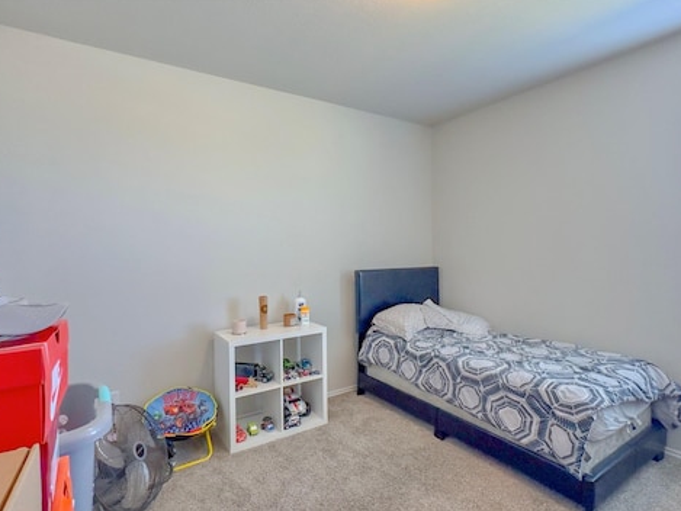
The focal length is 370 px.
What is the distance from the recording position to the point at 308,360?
2.85 metres

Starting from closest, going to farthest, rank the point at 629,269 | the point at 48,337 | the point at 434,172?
the point at 48,337 → the point at 629,269 → the point at 434,172

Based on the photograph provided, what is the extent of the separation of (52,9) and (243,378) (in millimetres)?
2306

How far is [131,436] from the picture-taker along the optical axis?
6.23 feet

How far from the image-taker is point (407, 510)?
176 centimetres

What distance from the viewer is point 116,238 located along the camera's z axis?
2327mm

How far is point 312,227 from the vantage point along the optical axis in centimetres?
306

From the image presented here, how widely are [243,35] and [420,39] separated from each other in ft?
3.36

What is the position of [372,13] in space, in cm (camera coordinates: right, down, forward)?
(17, -126, 192)

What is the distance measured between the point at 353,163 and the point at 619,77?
195 centimetres

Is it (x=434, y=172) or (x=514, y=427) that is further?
(x=434, y=172)

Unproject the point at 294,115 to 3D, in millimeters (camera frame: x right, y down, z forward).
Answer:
(-367, -1114, 2955)

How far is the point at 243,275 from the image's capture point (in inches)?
109

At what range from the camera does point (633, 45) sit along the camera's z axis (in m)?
2.22

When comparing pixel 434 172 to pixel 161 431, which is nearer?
pixel 161 431

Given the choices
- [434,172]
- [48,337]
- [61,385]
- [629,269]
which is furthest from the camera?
[434,172]

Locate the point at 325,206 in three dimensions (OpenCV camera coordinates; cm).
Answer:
(-12, -41, 313)

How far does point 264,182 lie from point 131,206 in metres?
0.91

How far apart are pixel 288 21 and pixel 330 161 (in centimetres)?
126

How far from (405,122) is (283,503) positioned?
318 cm

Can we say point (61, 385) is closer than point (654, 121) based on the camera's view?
Yes

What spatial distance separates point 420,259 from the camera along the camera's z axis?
3.68 metres

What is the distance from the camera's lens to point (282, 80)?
8.84 ft
